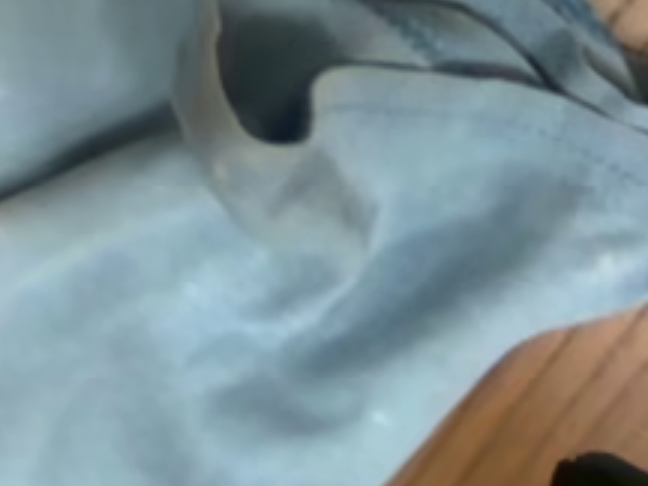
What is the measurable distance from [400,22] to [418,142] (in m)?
0.03

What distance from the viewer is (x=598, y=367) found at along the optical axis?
26.7 centimetres

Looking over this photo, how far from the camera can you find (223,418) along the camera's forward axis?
0.26m

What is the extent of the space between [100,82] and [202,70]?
0.03m

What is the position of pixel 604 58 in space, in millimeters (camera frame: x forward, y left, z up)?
(213, -55, 38)

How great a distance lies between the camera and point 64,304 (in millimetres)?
226

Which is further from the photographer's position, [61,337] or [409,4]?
[61,337]

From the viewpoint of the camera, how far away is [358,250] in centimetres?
22.4

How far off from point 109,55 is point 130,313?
6.6cm

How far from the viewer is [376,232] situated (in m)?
0.22

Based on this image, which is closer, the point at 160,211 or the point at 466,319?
the point at 160,211

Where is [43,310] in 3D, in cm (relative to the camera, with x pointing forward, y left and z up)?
(22.6, 6.6, -1.7)

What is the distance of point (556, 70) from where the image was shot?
0.21 meters

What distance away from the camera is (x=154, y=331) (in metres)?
0.24

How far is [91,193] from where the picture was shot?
0.21 metres

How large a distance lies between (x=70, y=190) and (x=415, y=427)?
0.349ft

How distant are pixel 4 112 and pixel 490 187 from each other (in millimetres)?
105

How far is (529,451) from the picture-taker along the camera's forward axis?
281 millimetres

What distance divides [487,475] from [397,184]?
104 mm

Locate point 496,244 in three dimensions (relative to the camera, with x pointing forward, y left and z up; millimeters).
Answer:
(230, -36, 0)

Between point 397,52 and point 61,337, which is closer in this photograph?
point 397,52
